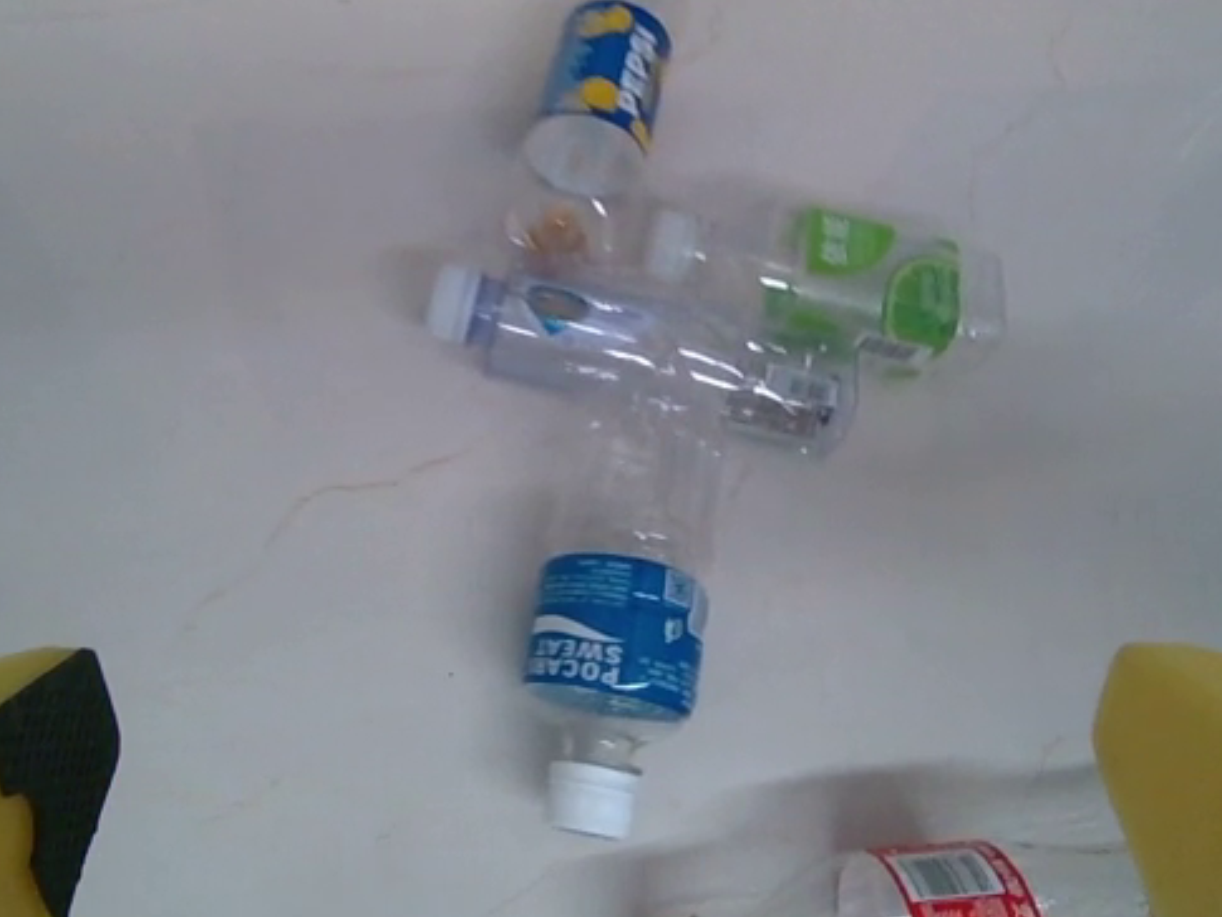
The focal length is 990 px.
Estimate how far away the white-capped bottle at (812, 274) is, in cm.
44.2
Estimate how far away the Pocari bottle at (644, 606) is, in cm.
35.1
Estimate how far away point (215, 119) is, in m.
0.478
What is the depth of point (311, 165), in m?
0.475
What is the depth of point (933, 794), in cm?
38.7
